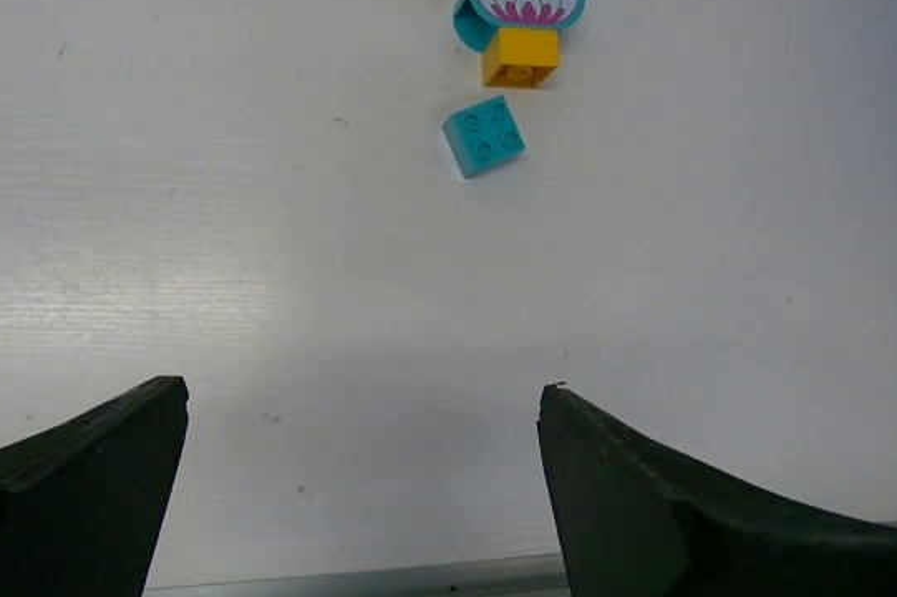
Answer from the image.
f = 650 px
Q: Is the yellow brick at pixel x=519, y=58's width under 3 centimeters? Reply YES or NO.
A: NO.
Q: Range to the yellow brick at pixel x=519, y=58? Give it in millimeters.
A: 333 millimeters.
